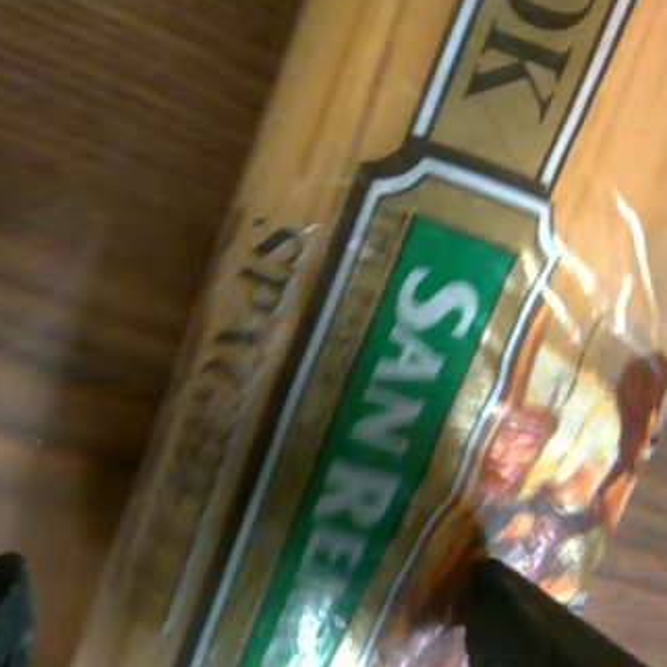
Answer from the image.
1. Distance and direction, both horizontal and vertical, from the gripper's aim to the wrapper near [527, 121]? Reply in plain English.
33 millimeters to the right and 63 millimeters up in the gripper's own frame.
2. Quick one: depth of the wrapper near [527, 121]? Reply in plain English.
The wrapper near [527, 121] sits about 77 millimeters away.
